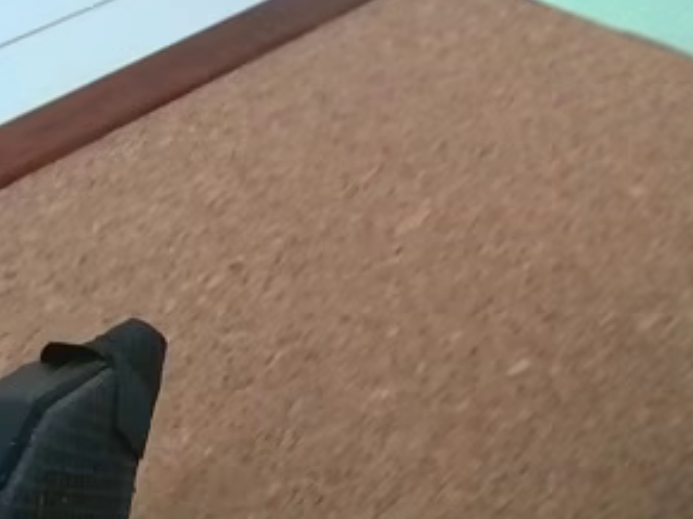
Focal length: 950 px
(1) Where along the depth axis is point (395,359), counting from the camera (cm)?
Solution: Around 15.8 centimeters.
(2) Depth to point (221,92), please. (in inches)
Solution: I'd say 8.7 inches.
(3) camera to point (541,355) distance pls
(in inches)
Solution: About 6.2 inches.
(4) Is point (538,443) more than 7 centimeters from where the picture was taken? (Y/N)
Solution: Y
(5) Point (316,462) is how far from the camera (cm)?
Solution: It's roughly 14.4 centimeters from the lens.
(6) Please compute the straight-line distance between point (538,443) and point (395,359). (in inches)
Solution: Estimated: 1.1 inches.
